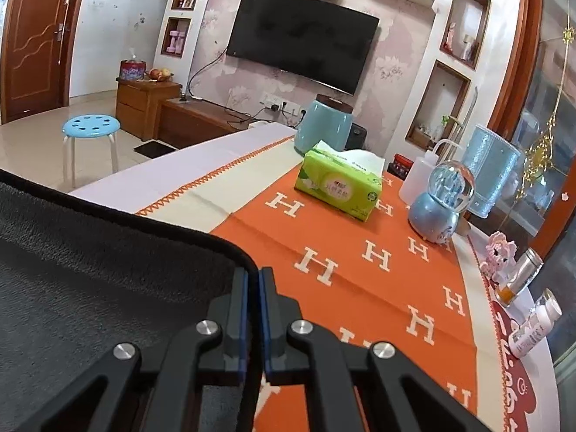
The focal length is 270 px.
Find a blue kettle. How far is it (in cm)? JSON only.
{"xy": [327, 121], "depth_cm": 52.4}
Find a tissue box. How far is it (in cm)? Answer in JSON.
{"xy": [346, 181], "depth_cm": 39.0}
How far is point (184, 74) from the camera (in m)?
2.204
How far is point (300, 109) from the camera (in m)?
1.969
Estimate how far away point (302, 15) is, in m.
1.597
